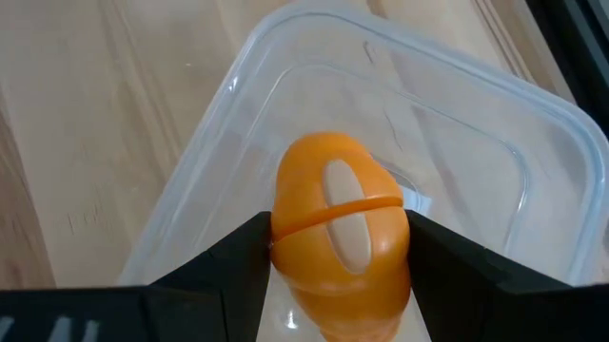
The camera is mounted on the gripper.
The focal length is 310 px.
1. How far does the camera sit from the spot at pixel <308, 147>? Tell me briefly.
About 97 mm.
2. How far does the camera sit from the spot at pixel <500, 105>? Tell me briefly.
About 185 mm.
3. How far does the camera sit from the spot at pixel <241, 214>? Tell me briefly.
About 172 mm.
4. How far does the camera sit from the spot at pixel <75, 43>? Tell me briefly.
About 181 mm.
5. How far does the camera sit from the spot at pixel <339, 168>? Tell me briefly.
About 87 mm.
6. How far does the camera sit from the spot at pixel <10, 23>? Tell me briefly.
About 181 mm.
